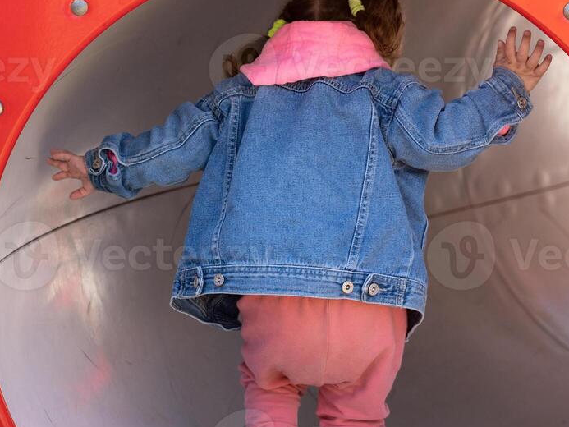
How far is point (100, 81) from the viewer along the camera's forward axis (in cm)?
266

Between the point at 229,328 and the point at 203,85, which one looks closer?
the point at 229,328

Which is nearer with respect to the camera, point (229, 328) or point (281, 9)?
point (229, 328)

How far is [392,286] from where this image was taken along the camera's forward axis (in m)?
2.15

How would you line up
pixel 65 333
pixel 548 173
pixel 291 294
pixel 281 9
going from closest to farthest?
pixel 291 294
pixel 65 333
pixel 281 9
pixel 548 173

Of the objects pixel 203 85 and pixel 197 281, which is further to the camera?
pixel 203 85

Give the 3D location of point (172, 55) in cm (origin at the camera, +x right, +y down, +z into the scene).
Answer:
(-28, -39, 302)

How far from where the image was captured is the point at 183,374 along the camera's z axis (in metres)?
2.89

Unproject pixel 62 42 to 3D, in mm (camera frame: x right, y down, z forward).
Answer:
(-355, -274, 1955)

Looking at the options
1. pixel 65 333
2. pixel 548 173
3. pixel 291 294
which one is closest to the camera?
pixel 291 294

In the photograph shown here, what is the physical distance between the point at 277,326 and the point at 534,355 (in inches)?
55.0

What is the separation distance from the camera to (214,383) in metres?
2.97

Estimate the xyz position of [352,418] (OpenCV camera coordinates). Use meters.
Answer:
(0.13, 0.39, 2.30)

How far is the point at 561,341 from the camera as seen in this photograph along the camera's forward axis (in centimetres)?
346

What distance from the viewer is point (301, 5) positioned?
2408mm

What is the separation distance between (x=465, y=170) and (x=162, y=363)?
1255 mm

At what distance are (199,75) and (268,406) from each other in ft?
3.73

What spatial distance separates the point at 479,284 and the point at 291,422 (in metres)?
1.39

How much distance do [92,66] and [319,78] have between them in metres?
0.55

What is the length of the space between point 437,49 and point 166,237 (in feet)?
3.27

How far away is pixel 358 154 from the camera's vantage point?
216 cm

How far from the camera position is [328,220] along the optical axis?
212 cm

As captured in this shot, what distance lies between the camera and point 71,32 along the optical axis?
1955 millimetres
